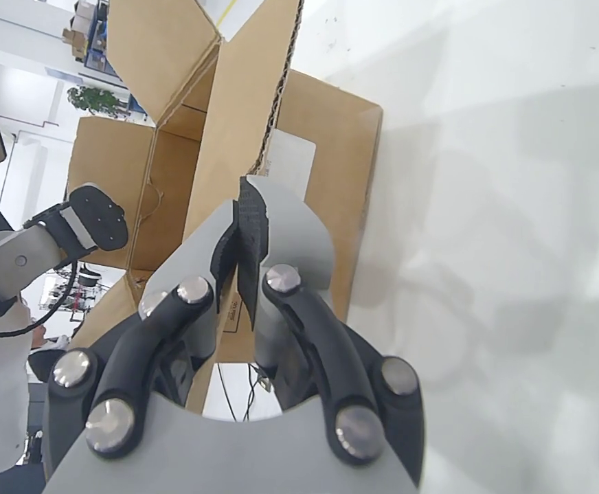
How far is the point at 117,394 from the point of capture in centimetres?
6.0

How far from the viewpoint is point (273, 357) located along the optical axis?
9.5 cm

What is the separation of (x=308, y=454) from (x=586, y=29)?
24.2 centimetres

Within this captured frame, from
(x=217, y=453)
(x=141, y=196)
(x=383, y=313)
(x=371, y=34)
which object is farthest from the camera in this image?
(x=141, y=196)

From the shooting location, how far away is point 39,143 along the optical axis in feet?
19.820

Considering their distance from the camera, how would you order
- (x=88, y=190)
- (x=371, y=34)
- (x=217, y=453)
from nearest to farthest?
(x=217, y=453) < (x=88, y=190) < (x=371, y=34)

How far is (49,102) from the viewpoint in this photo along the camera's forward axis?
5.831 m

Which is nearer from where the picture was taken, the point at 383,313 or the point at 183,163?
the point at 383,313

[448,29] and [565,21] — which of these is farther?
[448,29]

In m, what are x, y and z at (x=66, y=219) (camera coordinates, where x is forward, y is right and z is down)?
(0.229, -0.181, -0.019)

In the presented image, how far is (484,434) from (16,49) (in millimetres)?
7129

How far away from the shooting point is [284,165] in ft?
0.810

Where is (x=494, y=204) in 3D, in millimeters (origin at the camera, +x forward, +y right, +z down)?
(213, 116, -26)

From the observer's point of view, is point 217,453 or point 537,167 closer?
point 217,453

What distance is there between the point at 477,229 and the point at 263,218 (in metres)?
0.172

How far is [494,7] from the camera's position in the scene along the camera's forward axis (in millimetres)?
216

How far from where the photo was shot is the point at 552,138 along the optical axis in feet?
0.619

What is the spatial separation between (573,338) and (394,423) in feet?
0.502

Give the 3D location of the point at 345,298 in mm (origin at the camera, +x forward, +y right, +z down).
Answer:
(306, 37, 44)

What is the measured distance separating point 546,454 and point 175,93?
39.7cm

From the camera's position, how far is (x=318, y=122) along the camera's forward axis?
0.838 feet

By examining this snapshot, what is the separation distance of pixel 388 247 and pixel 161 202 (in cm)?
29.3

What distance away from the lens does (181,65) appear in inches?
11.74
